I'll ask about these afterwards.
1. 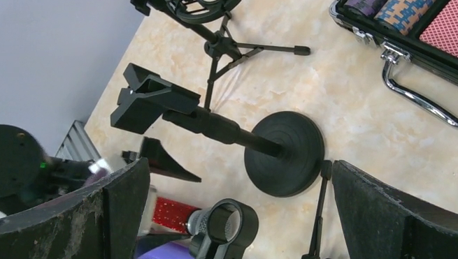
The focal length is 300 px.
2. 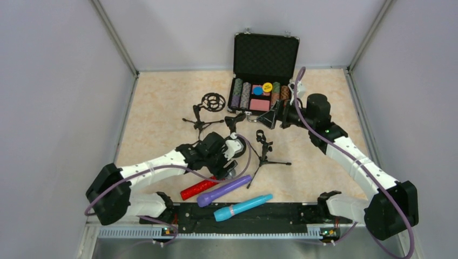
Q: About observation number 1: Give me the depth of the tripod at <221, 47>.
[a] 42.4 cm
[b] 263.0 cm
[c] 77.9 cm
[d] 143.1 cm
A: a
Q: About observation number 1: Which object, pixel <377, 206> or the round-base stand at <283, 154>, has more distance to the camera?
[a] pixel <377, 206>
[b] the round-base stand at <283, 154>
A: b
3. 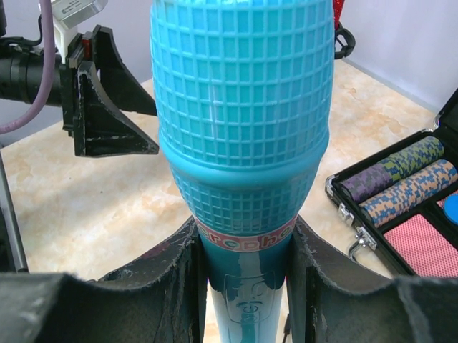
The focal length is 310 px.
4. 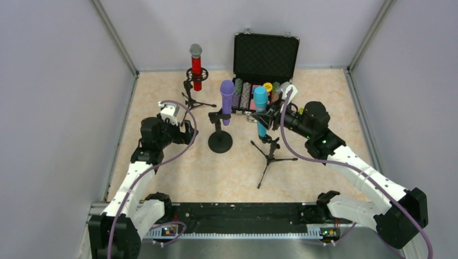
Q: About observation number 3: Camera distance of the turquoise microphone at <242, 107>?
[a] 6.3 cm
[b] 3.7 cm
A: a
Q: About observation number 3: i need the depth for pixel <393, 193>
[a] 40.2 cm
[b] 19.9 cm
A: a
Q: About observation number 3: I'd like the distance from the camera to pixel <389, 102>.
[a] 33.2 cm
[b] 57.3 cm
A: b
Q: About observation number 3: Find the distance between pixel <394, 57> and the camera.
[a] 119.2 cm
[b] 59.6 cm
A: b
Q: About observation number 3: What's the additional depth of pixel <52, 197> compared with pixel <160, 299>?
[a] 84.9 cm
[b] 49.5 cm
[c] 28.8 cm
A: b
